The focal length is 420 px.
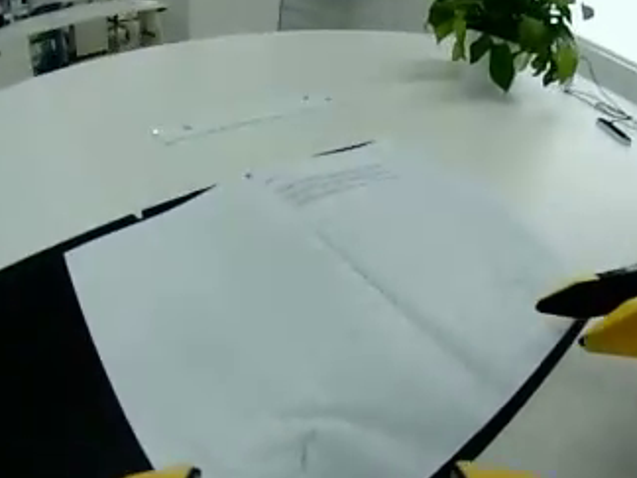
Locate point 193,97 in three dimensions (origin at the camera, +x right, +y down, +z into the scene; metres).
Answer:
(-0.194, -0.224, 0.603)

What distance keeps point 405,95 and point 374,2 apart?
8.467ft

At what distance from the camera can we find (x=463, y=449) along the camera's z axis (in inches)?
8.11

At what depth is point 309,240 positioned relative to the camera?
1.076 ft

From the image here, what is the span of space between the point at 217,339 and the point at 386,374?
0.351 ft

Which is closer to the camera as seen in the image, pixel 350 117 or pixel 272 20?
pixel 350 117

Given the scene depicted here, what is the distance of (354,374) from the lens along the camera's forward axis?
0.235 m

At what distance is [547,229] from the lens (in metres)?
0.403

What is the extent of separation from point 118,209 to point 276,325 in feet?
0.670

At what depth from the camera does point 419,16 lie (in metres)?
2.550

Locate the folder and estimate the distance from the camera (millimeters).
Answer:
[28, 400], 197 millimeters

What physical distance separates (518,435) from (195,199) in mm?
323

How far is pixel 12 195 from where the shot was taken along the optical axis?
37.0 cm

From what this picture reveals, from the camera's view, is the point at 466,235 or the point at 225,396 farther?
the point at 466,235

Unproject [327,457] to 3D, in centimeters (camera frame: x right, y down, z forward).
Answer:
(0.4, 11.3, 19.4)

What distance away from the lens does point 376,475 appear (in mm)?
187

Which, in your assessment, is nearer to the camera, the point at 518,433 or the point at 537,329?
the point at 518,433

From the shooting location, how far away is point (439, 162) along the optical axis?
0.491 meters
